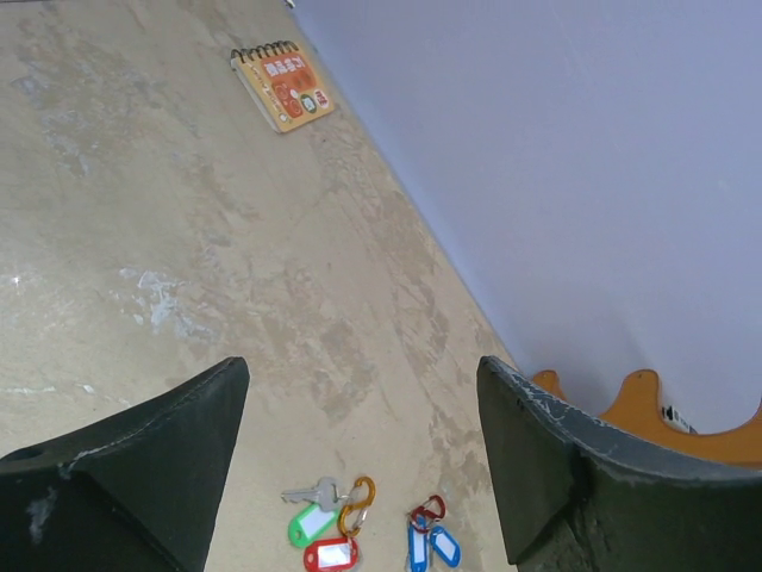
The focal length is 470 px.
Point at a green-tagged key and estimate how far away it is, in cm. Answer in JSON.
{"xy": [313, 521], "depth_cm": 35.1}
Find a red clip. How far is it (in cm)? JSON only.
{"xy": [432, 517], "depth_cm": 43.9}
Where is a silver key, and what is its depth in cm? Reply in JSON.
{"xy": [324, 495], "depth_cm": 36.5}
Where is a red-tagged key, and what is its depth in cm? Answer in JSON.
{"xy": [331, 554], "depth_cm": 35.1}
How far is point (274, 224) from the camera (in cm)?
41.8
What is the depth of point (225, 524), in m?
0.305
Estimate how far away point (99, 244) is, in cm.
30.3
